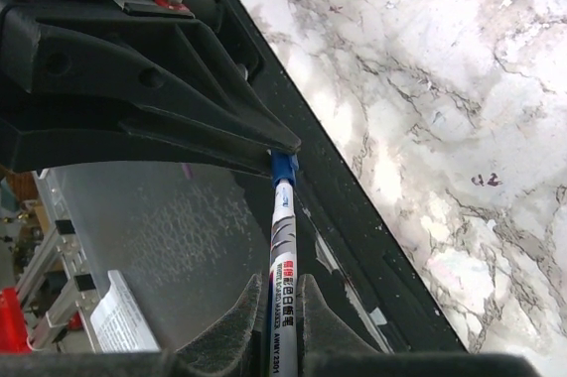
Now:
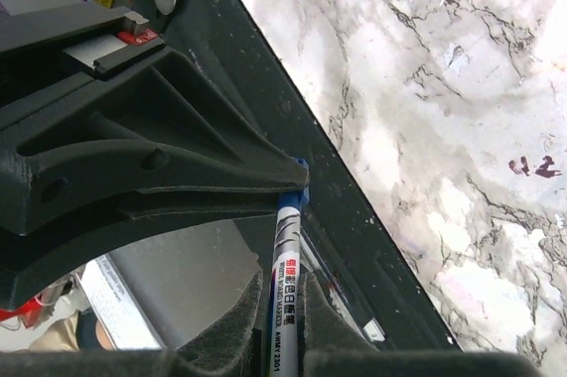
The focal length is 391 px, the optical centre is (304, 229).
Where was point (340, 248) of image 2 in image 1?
[354, 251]
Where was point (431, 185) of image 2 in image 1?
[422, 197]
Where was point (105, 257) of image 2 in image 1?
[125, 289]
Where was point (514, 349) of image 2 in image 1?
[483, 309]
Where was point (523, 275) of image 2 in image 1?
[485, 252]
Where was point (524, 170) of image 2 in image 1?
[480, 182]
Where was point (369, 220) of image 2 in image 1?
[378, 227]
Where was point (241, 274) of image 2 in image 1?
hidden
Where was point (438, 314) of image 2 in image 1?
[428, 293]
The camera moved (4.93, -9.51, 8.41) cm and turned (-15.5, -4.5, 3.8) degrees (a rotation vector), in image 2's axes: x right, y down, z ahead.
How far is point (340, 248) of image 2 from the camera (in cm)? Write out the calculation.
In image 1: (354, 251)
Lens distortion: small
With the camera's turn undone = (354, 251) rotated by (15.5, 4.5, -3.8) degrees = (385, 139)
Parallax in y = 139 - 248 = -109 px
Pixels from centre = 139 - 229 = -90 px
Depth = (focal length · move down - pixels from centre · move ahead) / parallax = (391 · (-9.51) - (-90) · 8.41) / (-109) = (-3718.41 - (-756.9)) / (-109) = -2961.51 / (-109) = 27.2 cm
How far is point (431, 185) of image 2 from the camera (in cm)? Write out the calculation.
In image 1: (422, 197)
Lens distortion: small
With the camera's turn undone = (422, 197) rotated by (15.5, 4.5, -3.8) degrees = (459, 73)
Parallax in y = 73 - 185 = -112 px
Pixels from centre = 73 - 229 = -156 px
Depth = (focal length · move down - pixels from centre · move ahead) / parallax = (391 · (-9.51) - (-156) · 8.41) / (-112) = (-3718.41 - (-1311.96)) / (-112) = -2406.45 / (-112) = 21.5 cm
